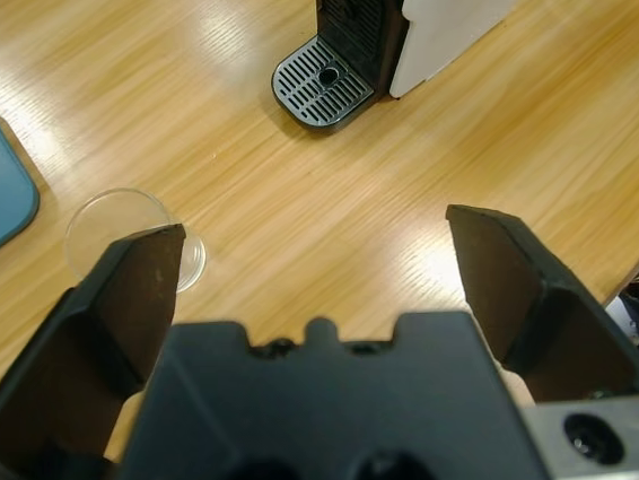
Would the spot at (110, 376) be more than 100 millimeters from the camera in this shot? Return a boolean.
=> False
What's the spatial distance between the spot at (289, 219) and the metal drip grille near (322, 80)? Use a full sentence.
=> A straight line from the spot at (289, 219) to the metal drip grille near (322, 80) would be 136 millimeters long.
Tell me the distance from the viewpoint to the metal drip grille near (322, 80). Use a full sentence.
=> The depth of the metal drip grille near (322, 80) is 325 millimeters.
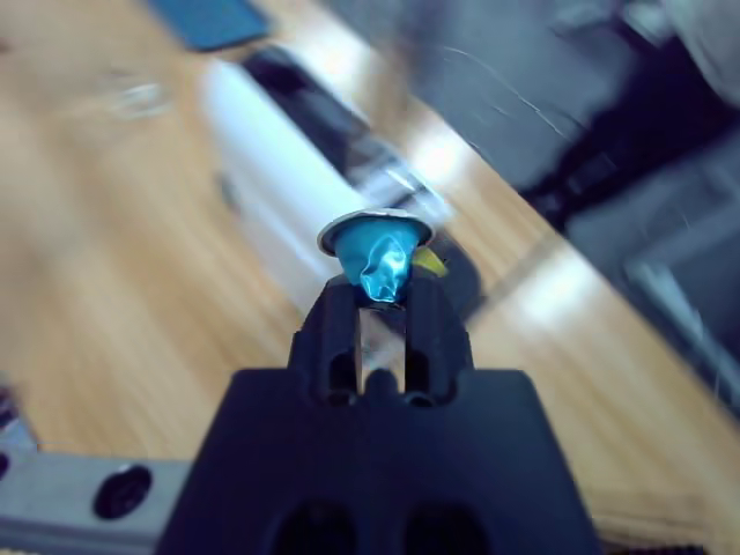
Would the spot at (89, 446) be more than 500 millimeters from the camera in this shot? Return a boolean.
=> False
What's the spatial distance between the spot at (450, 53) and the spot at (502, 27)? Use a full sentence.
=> A straight line from the spot at (450, 53) to the spot at (502, 27) would be 615 millimeters long.
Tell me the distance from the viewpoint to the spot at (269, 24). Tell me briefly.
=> The depth of the spot at (269, 24) is 602 millimeters.
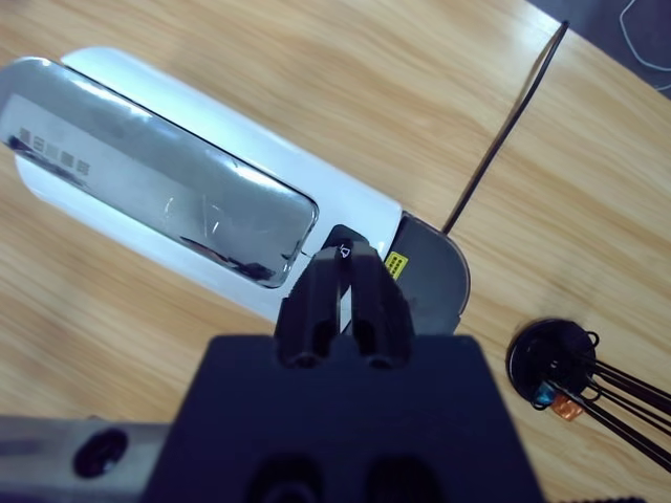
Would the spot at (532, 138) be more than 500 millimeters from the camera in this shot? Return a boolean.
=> False
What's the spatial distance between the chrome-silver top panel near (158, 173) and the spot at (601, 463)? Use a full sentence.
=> A straight line from the chrome-silver top panel near (158, 173) to the spot at (601, 463) would be 589 millimeters long.
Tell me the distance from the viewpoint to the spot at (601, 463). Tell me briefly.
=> The depth of the spot at (601, 463) is 403 millimeters.
